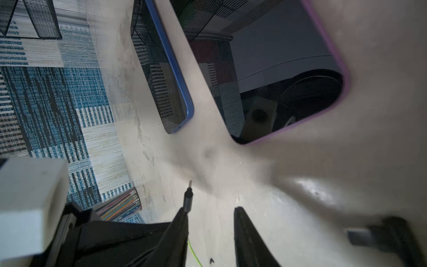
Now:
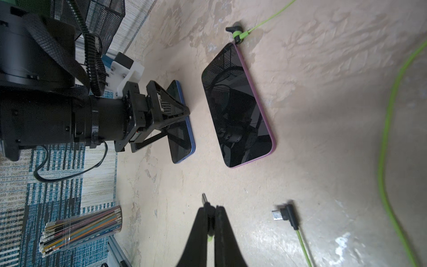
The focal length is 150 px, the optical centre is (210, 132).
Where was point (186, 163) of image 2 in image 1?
[179, 141]
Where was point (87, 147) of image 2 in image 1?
[85, 136]
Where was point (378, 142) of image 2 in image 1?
out of view
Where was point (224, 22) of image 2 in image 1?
out of view
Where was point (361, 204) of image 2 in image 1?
out of view
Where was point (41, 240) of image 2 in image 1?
hidden
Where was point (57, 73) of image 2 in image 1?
moved
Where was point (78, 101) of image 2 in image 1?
moved
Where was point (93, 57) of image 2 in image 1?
moved
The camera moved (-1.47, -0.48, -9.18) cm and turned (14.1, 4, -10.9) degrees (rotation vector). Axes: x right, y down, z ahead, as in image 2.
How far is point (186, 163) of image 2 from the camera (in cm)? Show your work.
Same point in image 1: (179, 141)
Lens distortion: small
Without the rotation = (179, 141) rotated by (-14.1, -4, 10.9) degrees = (161, 172)
Parallax in x = 161 - 186 = -25 px
Pixels from centre = 161 - 210 = -49 px
Depth = (focal length * move right - pixels from centre * move ahead) / parallax = (150 * (-1.47) - (-49) * (-9.18)) / (-25) = (-220.5 - 449.82) / (-25) = -670.32 / (-25) = 26.8 cm
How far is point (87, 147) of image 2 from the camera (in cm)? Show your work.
Same point in image 1: (85, 136)
Lens distortion: small
Without the rotation = (85, 136) rotated by (-14.1, -4, 10.9) degrees = (62, 148)
Parallax in x = 62 - 87 = -25 px
Pixels from centre = 62 - 210 = -148 px
Depth = (focal length * move right - pixels from centre * move ahead) / parallax = (150 * (-1.47) - (-148) * (-9.18)) / (-25) = (-220.5 - 1358.64) / (-25) = -1579.14 / (-25) = 63.2 cm
